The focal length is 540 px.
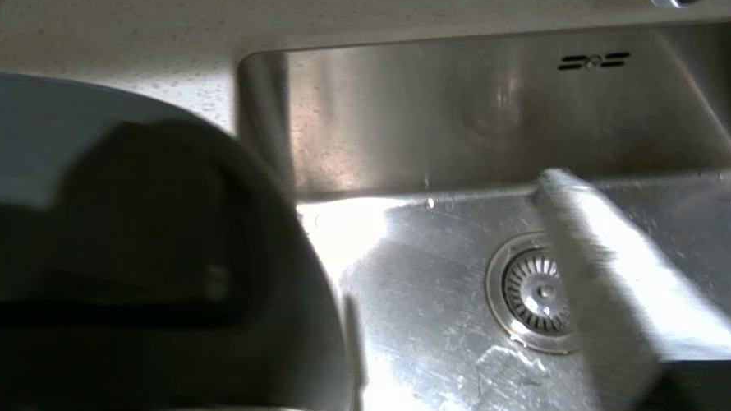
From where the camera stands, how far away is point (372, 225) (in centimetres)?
51.7

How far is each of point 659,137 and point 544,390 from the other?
24.7cm

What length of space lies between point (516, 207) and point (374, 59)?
9.92 inches

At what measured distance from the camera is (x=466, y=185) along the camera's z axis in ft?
1.737

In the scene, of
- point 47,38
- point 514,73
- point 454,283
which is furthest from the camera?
point 454,283

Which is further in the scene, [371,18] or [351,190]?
[351,190]

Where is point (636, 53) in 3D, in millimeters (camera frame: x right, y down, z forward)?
(191, -108, 396)

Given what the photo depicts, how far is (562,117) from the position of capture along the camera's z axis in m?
0.454

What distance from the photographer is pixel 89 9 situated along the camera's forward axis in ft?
1.098

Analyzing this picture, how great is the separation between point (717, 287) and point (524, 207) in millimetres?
186

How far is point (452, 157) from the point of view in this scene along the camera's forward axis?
483 mm

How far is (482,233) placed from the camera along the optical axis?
52.6 cm

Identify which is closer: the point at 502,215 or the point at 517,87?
the point at 517,87

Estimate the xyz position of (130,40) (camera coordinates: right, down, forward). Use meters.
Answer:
(-0.149, -0.104, 0.327)

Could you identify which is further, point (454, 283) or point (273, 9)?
point (454, 283)

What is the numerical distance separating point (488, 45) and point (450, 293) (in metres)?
0.230

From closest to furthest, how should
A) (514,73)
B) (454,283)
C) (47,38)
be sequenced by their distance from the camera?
(47,38)
(514,73)
(454,283)

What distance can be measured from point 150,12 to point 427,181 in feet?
0.931

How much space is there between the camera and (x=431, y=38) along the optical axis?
1.141 ft

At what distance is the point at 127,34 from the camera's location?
0.329 metres

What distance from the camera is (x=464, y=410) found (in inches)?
17.94

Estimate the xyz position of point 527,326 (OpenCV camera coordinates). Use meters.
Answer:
(0.145, 0.110, 0.493)

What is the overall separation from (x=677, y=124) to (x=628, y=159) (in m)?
0.053
